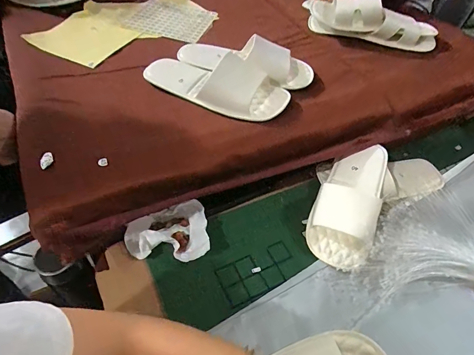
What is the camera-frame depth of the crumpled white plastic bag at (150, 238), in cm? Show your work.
Opposite edges: (123, 237), (209, 237)
Actual size parallel to the image plane ≈ 12.4 cm
Size in the image = 209 - 123 = 86 px
Focal length ≈ 330 px
Distance from the camera = focal length * actual size / size in the image = 330 * 12.4 / 86 = 47.6 cm
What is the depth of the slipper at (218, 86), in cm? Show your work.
Opposite edges: (160, 59), (283, 111)
Actual size parallel to the image plane ≈ 21.8 cm
Size in the image = sqrt((283 - 160)^2 + (111 - 59)^2) = 134 px
Distance from the camera = focal length * actual size / size in the image = 330 * 21.8 / 134 = 53.7 cm
